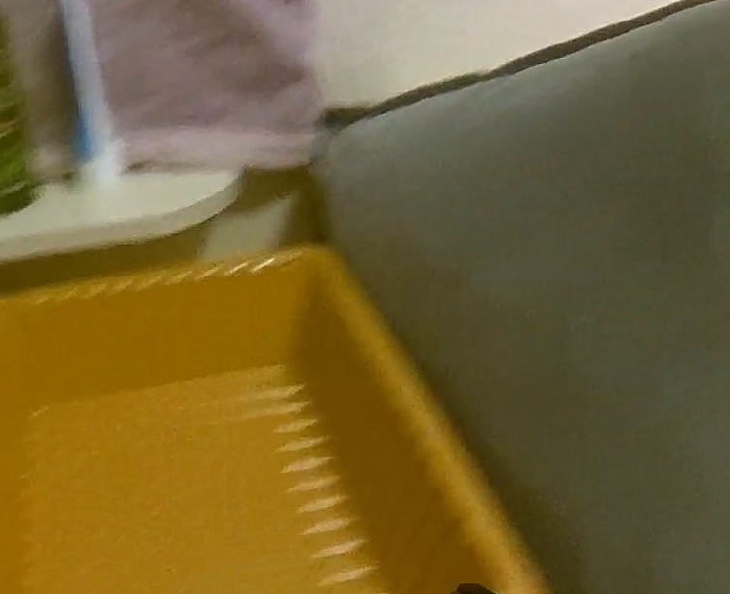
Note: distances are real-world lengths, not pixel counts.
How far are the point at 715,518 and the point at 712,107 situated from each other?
0.144 metres

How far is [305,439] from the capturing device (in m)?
0.368

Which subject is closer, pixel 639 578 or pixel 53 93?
pixel 639 578

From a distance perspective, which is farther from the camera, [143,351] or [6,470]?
[143,351]

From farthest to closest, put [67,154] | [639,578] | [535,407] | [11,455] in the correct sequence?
[67,154] > [11,455] > [535,407] > [639,578]

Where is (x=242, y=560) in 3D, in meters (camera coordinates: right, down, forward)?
(-0.052, 0.115, 0.299)

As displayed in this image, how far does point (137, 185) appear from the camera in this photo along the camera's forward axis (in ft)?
1.377

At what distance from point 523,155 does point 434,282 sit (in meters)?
0.072

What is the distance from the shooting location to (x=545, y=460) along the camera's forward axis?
283mm

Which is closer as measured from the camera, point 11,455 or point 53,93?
point 11,455

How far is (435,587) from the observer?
0.860 feet

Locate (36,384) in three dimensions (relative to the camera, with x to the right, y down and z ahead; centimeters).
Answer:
(-18.0, 4.6, 36.9)

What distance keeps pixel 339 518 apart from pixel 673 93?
0.766 feet

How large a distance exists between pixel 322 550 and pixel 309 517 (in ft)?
0.067

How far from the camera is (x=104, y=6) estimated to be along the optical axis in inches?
15.33

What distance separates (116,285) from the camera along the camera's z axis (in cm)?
37.1

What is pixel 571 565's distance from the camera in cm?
27.1

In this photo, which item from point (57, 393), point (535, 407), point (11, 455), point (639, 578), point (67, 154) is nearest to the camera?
point (639, 578)

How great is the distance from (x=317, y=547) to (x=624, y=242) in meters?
0.183

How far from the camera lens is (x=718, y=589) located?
0.749 ft

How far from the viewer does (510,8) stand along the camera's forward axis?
511 millimetres

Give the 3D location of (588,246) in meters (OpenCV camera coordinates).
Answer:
(0.088, -0.021, 0.274)

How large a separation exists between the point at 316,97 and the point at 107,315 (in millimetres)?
195
